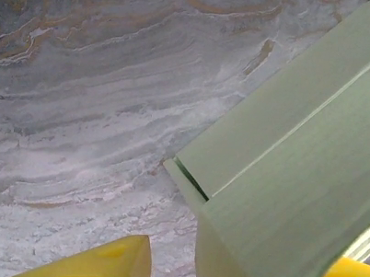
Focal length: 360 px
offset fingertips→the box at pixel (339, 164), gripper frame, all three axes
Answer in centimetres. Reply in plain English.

3 centimetres to the right, 3 centimetres up and 0 centimetres forward from the fingertips.

